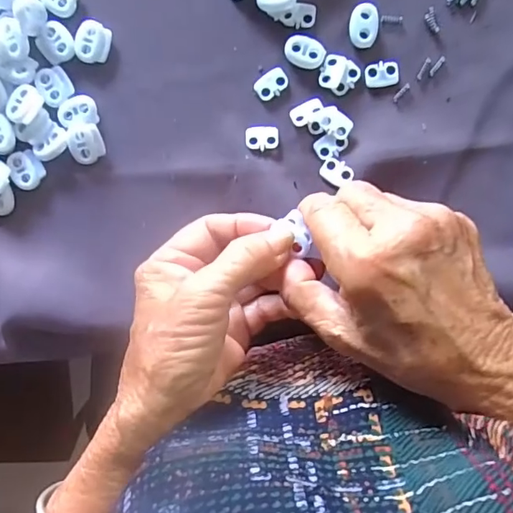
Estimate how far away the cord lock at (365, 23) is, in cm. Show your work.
Edges: (363, 2), (363, 49)
True span ≈ 2.5 cm
Span in the image = 49 - 2 = 47 px
Focal length ≈ 490 px
Distance from the camera = focal length × true span / span in the image = 490 × 2.5 / 47 = 26.1 cm
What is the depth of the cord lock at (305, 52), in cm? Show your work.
Edges: (284, 52), (326, 52)
True span ≈ 2.3 cm
Span in the image = 326 - 284 = 42 px
Distance from the camera = focal length × true span / span in the image = 490 × 2.3 / 42 = 26.8 cm
